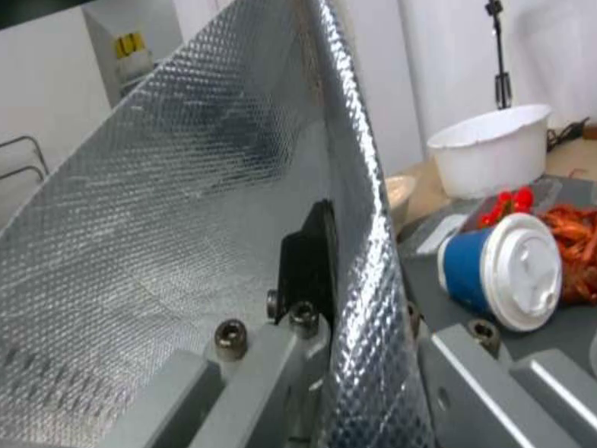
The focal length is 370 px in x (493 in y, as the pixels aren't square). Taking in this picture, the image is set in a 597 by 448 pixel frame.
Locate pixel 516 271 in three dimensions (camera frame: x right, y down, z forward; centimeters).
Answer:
(20.7, 3.4, 34.7)

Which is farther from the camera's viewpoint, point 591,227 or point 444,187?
point 444,187

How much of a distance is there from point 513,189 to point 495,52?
19.59 inches

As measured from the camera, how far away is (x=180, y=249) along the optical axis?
0.549 ft

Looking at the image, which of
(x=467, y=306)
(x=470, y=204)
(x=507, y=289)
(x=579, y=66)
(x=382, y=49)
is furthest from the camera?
(x=382, y=49)

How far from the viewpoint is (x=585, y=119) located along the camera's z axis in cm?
77.7

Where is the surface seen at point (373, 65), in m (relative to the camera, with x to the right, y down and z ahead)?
(0.276, -0.435, 1.341)

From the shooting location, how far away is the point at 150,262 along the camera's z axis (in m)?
0.164

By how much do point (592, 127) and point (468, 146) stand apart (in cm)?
32.6

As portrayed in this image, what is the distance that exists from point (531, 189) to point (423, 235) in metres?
0.199

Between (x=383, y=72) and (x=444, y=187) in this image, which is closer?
(x=444, y=187)

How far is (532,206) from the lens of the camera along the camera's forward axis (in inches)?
21.89

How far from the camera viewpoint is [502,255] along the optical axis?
352mm

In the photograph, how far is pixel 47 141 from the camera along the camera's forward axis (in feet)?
8.799

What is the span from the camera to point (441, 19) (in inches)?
46.49

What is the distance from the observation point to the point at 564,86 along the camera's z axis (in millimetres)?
835

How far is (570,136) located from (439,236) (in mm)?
427

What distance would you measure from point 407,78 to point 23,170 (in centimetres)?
268.5

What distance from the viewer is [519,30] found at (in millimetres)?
911

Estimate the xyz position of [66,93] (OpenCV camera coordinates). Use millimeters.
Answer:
(-1715, -725, 2694)

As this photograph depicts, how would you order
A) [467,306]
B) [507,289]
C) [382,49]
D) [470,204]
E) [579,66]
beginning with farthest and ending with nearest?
[382,49], [579,66], [470,204], [467,306], [507,289]

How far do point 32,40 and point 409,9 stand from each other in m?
2.655
